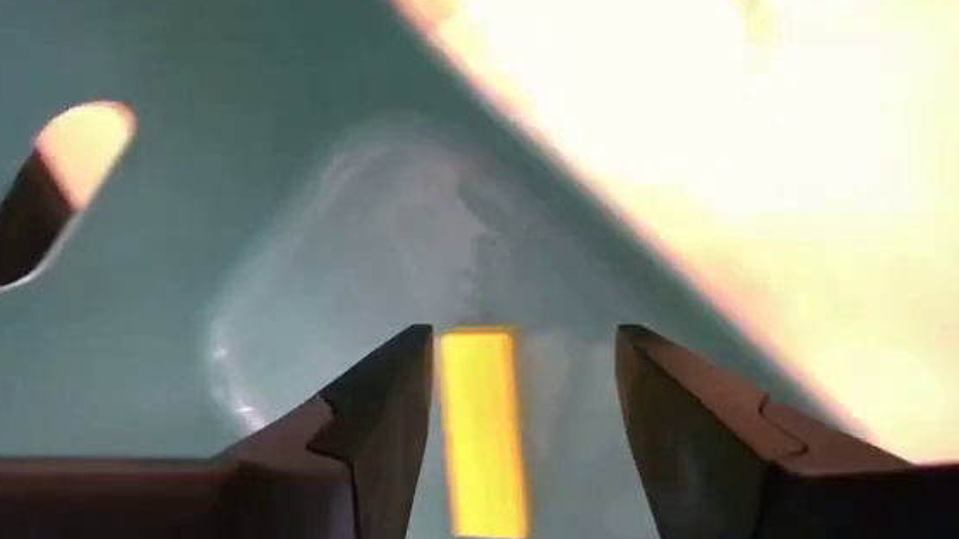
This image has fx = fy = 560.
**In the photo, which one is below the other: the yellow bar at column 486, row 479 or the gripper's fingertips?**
the yellow bar at column 486, row 479

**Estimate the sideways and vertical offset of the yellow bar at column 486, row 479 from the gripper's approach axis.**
left 0.6 centimeters, down 8.4 centimeters

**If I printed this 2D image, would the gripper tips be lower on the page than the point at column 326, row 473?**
no

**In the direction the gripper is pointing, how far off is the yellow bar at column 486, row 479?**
5.3 centimeters

